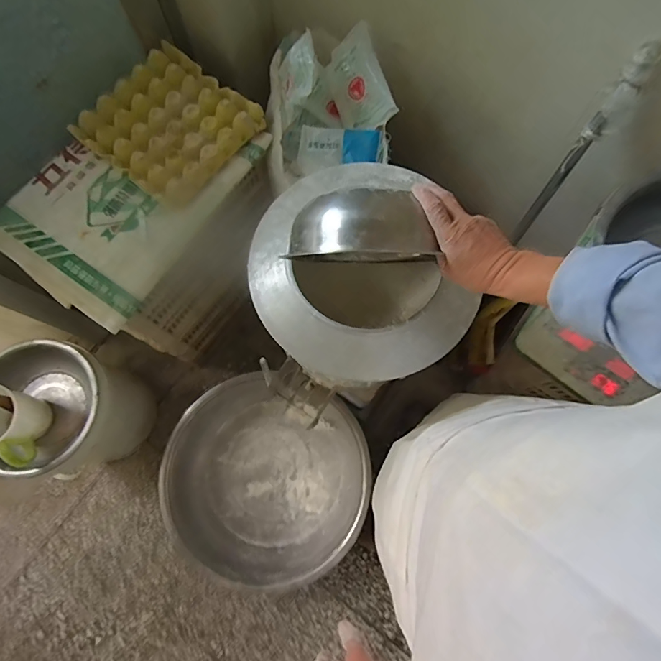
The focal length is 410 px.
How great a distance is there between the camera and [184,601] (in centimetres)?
118.6

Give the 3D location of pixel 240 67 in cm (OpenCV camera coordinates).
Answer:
(-22.7, -66.4, 103.8)

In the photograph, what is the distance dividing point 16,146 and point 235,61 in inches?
21.00

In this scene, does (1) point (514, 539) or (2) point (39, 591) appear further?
(2) point (39, 591)

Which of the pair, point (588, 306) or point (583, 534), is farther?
point (588, 306)

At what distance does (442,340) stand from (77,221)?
74.8cm

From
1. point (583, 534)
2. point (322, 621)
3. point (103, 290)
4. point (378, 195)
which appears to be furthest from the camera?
point (322, 621)

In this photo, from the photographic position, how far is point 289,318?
598mm

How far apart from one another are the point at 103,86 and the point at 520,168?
2.999 feet

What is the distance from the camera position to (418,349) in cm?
58.6

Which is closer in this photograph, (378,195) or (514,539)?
(514,539)

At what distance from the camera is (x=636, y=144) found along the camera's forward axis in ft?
2.20

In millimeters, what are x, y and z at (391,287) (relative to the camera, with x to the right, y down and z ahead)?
(118, -82, 790)

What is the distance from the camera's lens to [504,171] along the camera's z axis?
36.65 inches

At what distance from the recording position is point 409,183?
664mm

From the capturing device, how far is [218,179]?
840 mm

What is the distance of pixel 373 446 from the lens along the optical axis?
124.4 centimetres

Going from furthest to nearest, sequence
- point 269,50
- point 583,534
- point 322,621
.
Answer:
point 322,621 → point 269,50 → point 583,534

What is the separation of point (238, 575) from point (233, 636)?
0.773 feet

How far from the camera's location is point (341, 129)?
2.739 ft

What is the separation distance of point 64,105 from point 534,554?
1084 millimetres

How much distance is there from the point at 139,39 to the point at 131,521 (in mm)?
1259

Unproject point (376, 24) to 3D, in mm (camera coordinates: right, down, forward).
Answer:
(91, -602, 810)
